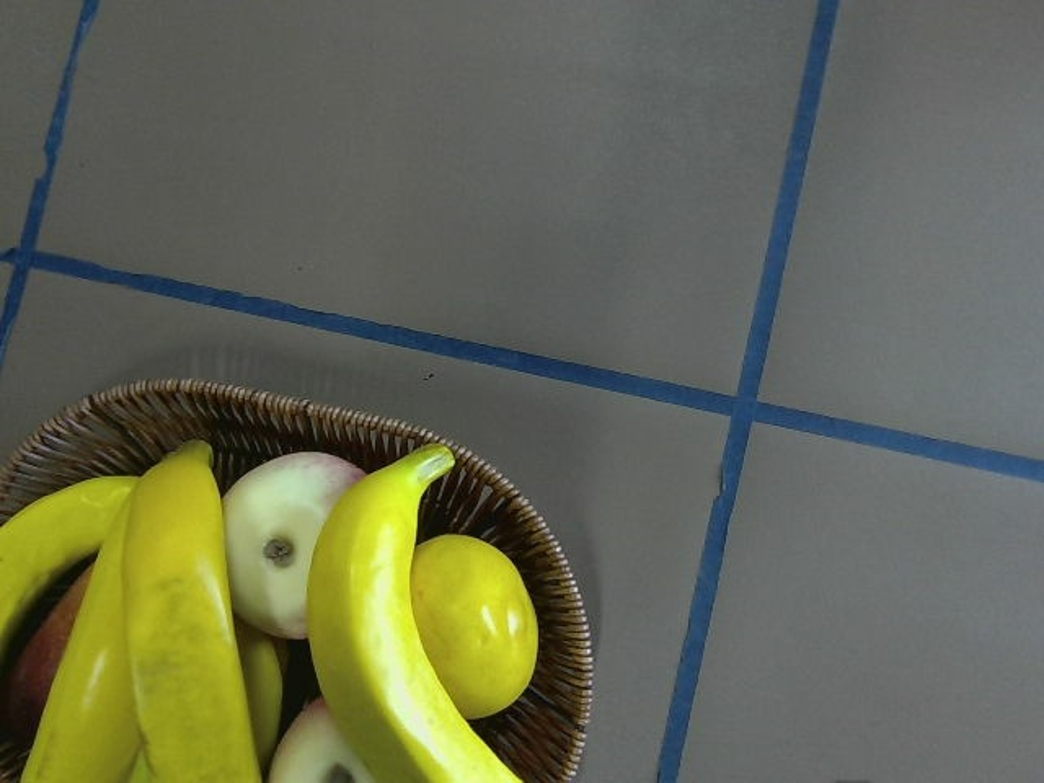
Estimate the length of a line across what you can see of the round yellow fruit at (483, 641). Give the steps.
True size ≈ 7.4 cm
Opposite edges: (447, 534), (505, 706)
Size in pixels = √((505 − 447)² + (706 − 534)²) = 182 px
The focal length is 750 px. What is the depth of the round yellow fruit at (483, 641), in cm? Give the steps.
Depth = focal length × true size ÷ size in pixels = 750 × 7.4 ÷ 182 = 30.5 cm
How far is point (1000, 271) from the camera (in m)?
0.369
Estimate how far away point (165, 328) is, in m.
0.401
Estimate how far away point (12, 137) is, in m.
0.416
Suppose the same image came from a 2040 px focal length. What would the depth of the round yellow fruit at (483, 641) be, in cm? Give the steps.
Depth = focal length × true size ÷ size in pixels = 2040 × 7.4 ÷ 182 = 82.9 cm
